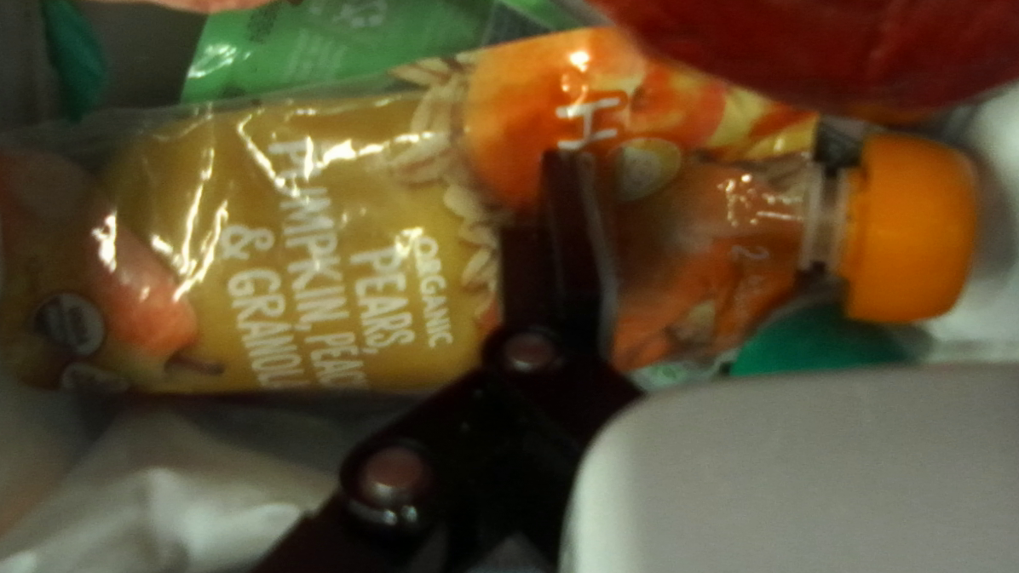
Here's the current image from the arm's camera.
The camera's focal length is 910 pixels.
**Question:** To crop away whatever lies beyond the green packet @ [427, 2], on the side opposite the orange cap @ [909, 209], which edge of the image would you trim, left or right?
**Answer:** Left

**Question:** With zero at the image's left edge, would a horizontal ruler reading at the green packet @ [427, 2] exceed one at the orange cap @ [909, 209]?
**Answer:** No

**Question:** Using the usual image convention with the origin at the top-left corner, which has a greater row index: the green packet @ [427, 2] or the orange cap @ [909, 209]?
**Answer:** The orange cap

